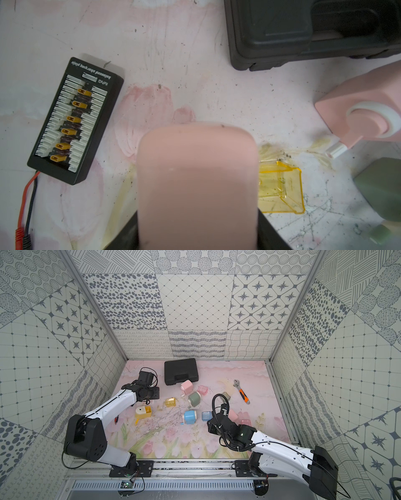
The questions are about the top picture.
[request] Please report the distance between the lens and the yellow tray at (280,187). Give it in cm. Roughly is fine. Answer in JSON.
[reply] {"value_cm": 19}
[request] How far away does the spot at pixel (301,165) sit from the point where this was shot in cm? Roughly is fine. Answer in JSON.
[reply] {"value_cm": 19}
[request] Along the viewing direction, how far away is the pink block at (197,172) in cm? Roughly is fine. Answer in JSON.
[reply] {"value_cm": 5}
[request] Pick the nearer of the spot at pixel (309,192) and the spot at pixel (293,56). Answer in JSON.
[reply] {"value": "spot at pixel (293,56)"}
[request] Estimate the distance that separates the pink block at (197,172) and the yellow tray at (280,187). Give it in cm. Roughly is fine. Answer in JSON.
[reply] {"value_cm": 19}
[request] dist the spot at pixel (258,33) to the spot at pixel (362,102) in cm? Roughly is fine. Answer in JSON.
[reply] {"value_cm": 12}
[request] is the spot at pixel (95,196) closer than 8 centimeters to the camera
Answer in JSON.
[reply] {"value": false}
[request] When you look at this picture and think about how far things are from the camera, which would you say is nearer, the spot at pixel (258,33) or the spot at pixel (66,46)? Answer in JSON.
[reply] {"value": "spot at pixel (258,33)"}
